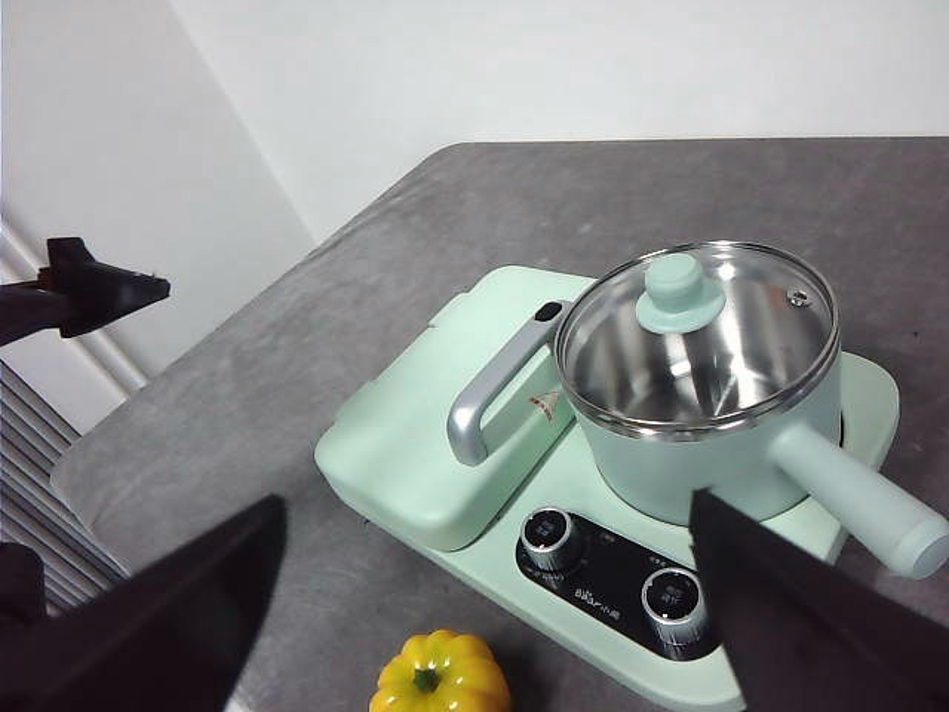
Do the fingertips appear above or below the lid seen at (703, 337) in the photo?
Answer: The fingertips appear below the lid seen at (703, 337) in the photo.
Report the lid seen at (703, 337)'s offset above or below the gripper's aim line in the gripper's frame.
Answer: The gripper should go 51 mm down.
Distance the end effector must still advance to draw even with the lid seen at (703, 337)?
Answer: 238 mm in the pointing direction.
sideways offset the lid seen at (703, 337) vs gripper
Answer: Best guess: 117 mm to the right.
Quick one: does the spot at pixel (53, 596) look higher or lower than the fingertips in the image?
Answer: In the image, the spot at pixel (53, 596) appears lower than the fingertips.
